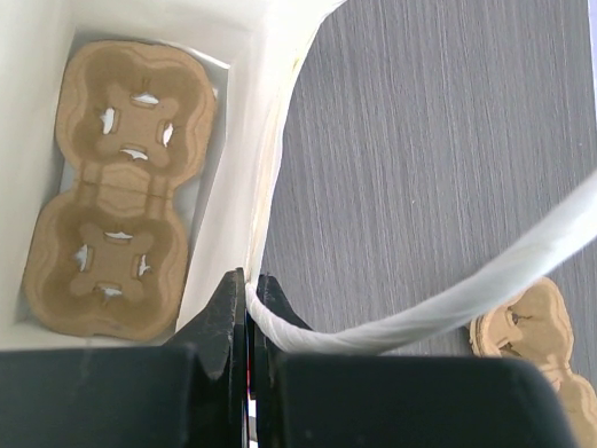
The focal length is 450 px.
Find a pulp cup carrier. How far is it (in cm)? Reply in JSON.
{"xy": [117, 197], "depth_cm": 31.3}
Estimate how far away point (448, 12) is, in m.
0.456
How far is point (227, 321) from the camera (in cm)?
9.9
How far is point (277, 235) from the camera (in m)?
0.404
